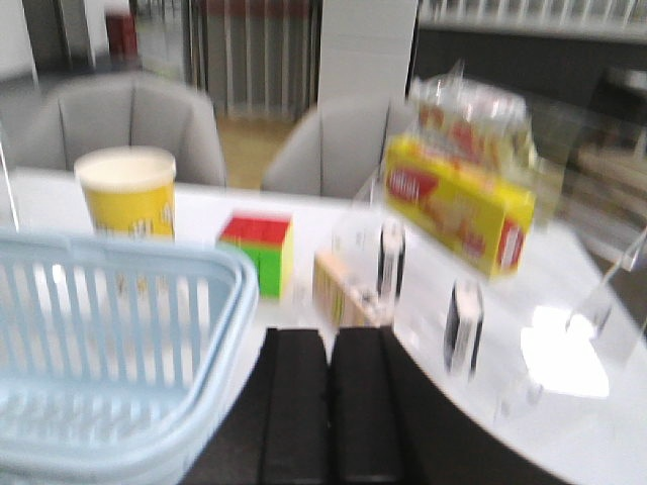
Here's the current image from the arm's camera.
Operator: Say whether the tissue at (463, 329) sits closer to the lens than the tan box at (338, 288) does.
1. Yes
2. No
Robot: 1
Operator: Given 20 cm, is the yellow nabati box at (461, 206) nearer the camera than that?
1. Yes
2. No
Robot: 2
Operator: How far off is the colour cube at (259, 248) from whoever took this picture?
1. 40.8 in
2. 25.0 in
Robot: 2
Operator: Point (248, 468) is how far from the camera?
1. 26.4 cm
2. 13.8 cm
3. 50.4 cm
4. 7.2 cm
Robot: 4
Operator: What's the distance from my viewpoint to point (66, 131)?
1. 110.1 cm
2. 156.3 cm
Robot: 1
